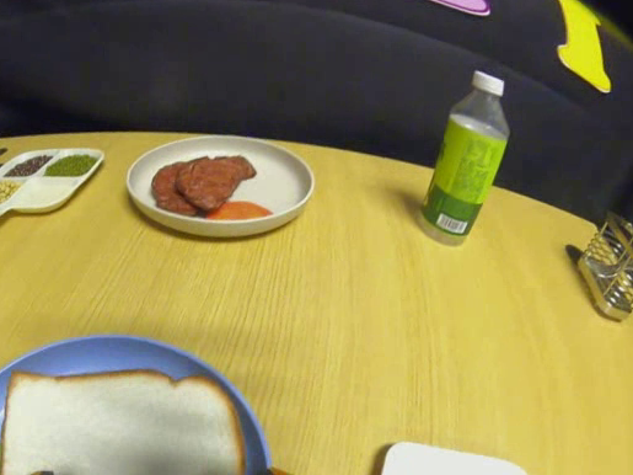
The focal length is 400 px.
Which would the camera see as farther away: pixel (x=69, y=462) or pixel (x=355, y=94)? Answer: Pixel (x=355, y=94).
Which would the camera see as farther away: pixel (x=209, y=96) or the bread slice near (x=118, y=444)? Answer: Pixel (x=209, y=96).
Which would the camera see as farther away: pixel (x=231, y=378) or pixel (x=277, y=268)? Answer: Pixel (x=277, y=268).
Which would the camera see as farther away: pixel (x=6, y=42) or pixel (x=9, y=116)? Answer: Pixel (x=9, y=116).
